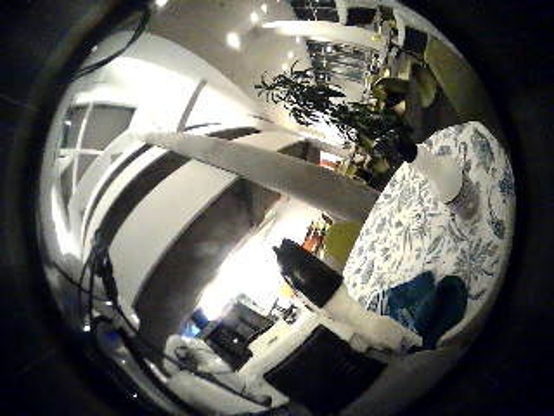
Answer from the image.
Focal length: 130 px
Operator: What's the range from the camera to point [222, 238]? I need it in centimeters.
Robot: 239.8 centimeters.
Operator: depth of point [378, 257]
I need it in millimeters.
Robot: 430 millimeters.
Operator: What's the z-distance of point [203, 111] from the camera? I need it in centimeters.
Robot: 328.1 centimeters.
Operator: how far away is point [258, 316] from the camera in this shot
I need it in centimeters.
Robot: 331.9 centimeters.
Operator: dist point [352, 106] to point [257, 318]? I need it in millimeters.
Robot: 5300 millimeters.
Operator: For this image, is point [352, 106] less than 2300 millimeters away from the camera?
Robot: Yep.
